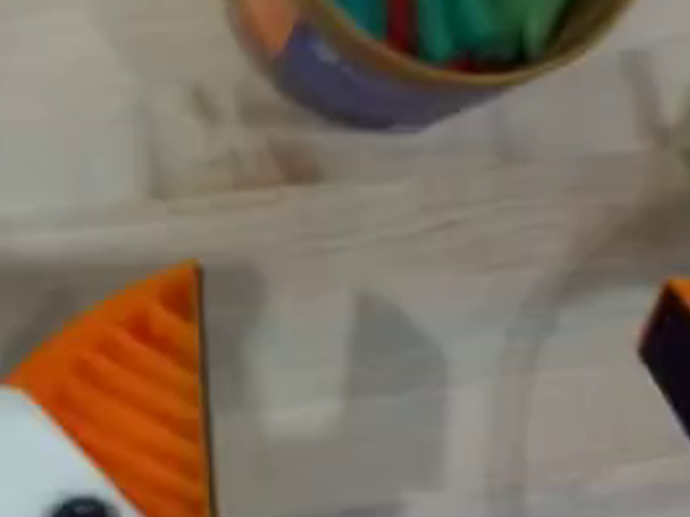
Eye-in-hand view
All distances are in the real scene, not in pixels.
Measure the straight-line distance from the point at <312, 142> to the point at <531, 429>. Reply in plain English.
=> The distance from the point at <312, 142> to the point at <531, 429> is 0.156 meters.
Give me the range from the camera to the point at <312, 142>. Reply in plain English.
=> The point at <312, 142> appears at a camera distance of 0.417 meters.
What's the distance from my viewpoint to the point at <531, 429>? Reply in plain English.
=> The point at <531, 429> lies at roughly 0.423 meters from the camera.
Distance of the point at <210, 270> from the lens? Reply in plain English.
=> The estimated depth of the point at <210, 270> from the camera is 0.392 meters.
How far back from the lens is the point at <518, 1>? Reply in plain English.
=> The camera is separated from the point at <518, 1> by 0.362 meters.
